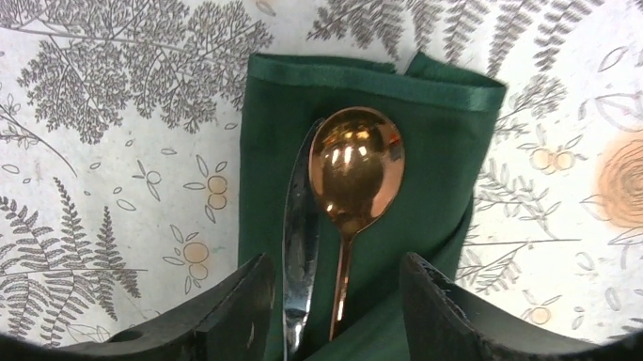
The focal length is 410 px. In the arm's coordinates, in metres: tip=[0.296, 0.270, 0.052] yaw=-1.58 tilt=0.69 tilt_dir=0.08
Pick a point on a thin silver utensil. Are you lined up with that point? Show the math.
Thin silver utensil: at (300, 230)
Where the gripper would land if lowered vertically: (342, 239)
Error right in the image ≈ -0.020 m
Error up in the image ≈ 0.003 m
Image right, in the arm's axes = (cos(yaw), sin(yaw)) = (cos(-1.58), sin(-1.58)) = (-0.009, -1.000)
Image up, in the arm's axes = (-sin(yaw), cos(yaw)) = (1.000, -0.009)
Move = error right × image right + error up × image up = -0.020 × (-0.009, -1.000) + 0.003 × (1.000, -0.009) = (0.003, 0.020) m
New position = tip + move = (0.296, 0.270) + (0.003, 0.020) = (0.299, 0.290) m
Distance to move = √(0.003² + 0.020²) = 0.02022 m
Lined up (within 0.02 m)? 0.02022 ≥ 0.02, so no
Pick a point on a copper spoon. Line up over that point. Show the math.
Copper spoon: at (358, 147)
Where the gripper would land if lowered vertically: (342, 239)
Error right in the image ≈ 0.007 m
Error up in the image ≈ 0.040 m
Image right, in the arm's axes = (cos(yaw), sin(yaw)) = (cos(-1.58), sin(-1.58)) = (-0.009, -1.000)
Image up, in the arm's axes = (-sin(yaw), cos(yaw)) = (1.000, -0.009)
Move = error right × image right + error up × image up = 0.007 × (-0.009, -1.000) + 0.040 × (1.000, -0.009) = (0.040, -0.007) m
New position = tip + move = (0.296, 0.270) + (0.040, -0.007) = (0.336, 0.263) m
Distance to move = √(0.040² + (-0.007)²) = 0.041 m
Lined up before moving (within 0.02 m)? 0.041 ≥ 0.02, so no
